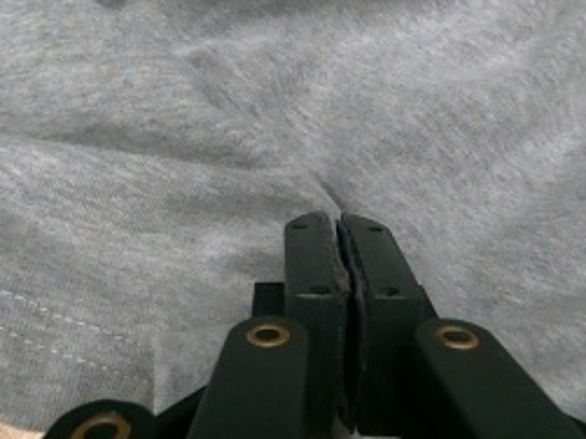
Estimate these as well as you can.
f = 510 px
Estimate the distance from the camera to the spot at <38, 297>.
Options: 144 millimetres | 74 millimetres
144 millimetres
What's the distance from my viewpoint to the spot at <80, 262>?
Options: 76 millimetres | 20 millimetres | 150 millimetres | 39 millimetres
150 millimetres
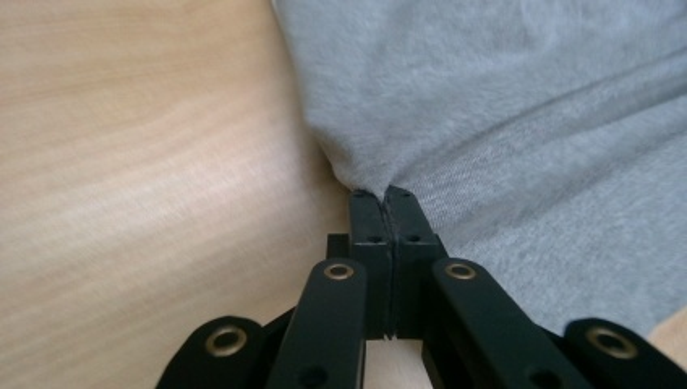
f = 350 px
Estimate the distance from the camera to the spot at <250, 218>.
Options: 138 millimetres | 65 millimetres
138 millimetres
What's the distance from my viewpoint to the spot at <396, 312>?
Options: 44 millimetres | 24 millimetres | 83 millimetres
83 millimetres
